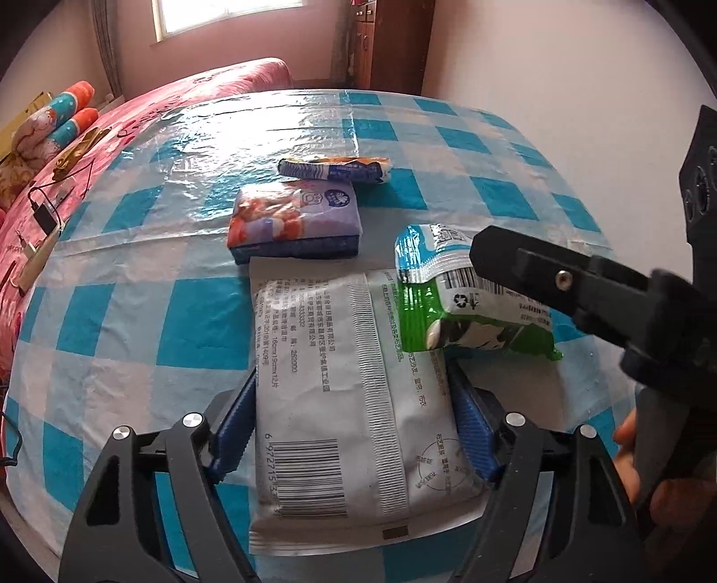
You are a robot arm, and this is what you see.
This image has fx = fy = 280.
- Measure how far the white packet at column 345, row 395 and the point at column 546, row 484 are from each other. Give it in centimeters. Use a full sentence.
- The vector from the white packet at column 345, row 395 to the point at column 546, row 484 has a length of 12.4 cm.
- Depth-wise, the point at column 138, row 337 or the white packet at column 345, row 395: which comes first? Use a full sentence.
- Depth-wise, of the point at column 138, row 337 and the white packet at column 345, row 395, the nearer is the white packet at column 345, row 395.
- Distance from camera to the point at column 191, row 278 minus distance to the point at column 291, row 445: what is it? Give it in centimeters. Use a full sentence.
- The depth of the point at column 191, row 278 minus the depth of the point at column 291, row 445 comes out to 6.3 cm.
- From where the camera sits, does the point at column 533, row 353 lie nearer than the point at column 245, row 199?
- Yes.
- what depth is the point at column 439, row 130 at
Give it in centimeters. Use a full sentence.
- The z-distance from the camera to the point at column 439, row 130 is 27.8 cm.
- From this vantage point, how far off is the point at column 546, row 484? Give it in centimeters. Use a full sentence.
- Measured from the camera, the point at column 546, row 484 is 9.2 cm away.
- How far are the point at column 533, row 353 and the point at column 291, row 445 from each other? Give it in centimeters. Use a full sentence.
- The segment joining the point at column 533, row 353 and the point at column 291, row 445 has a length of 12.3 cm.
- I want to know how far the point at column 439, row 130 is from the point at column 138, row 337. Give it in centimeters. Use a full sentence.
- From the point at column 439, row 130 to the point at column 138, row 337 it is 35.4 cm.
